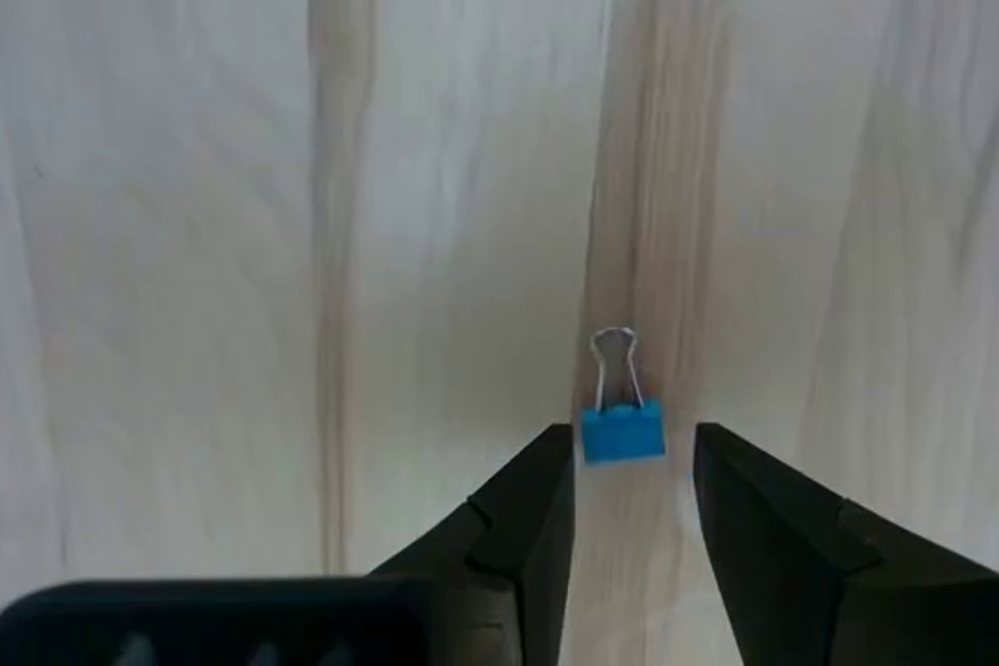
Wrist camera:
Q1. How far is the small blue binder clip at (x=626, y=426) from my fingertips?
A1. 0.005 m

